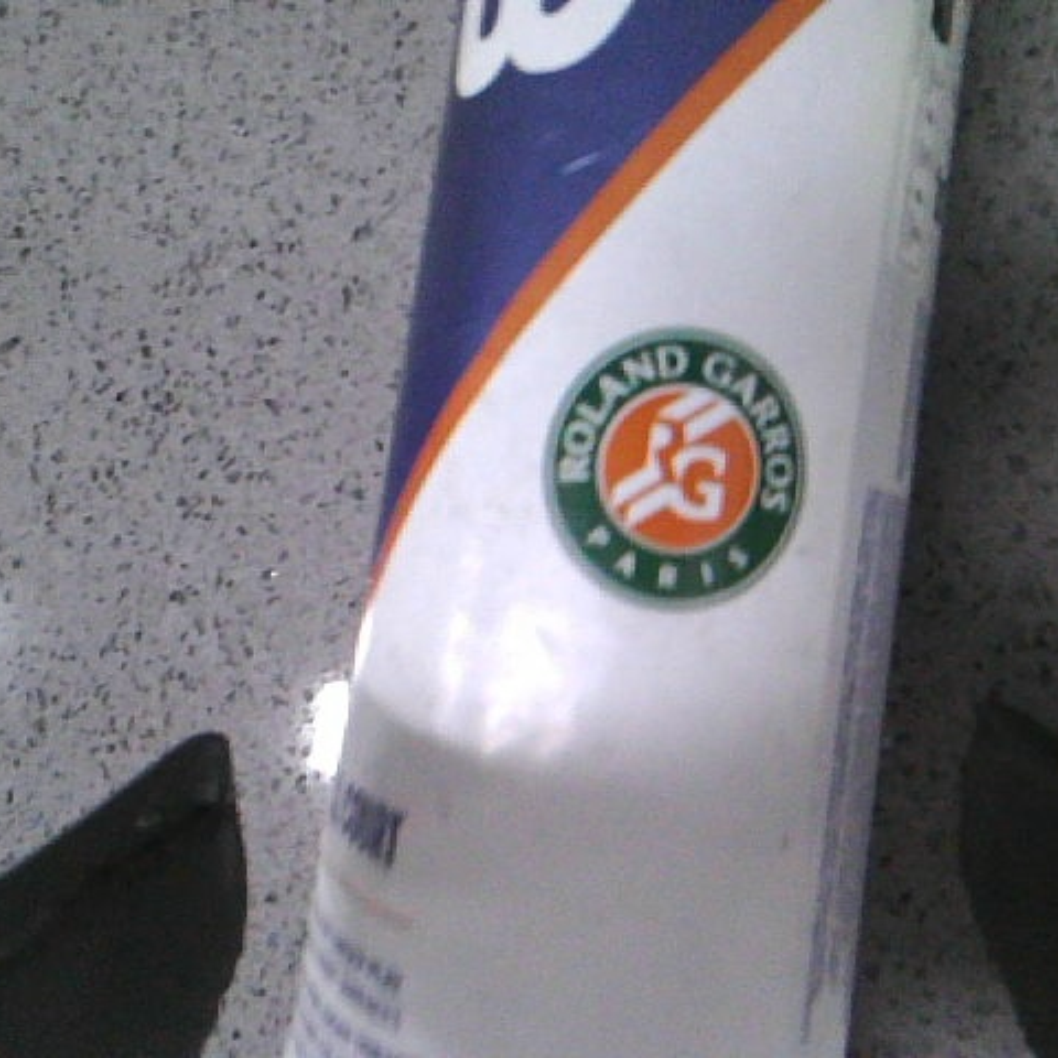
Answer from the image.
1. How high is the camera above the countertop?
173 millimeters
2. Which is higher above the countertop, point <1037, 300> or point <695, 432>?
point <695, 432>
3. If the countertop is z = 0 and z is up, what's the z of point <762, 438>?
70 millimeters
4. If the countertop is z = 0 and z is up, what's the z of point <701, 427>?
73 millimeters
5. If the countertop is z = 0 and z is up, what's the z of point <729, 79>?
74 millimeters
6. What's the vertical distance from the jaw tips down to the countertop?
56 millimeters
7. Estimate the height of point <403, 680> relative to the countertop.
70 millimeters
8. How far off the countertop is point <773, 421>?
70 millimeters
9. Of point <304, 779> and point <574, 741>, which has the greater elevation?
point <574, 741>
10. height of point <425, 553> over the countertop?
71 millimeters
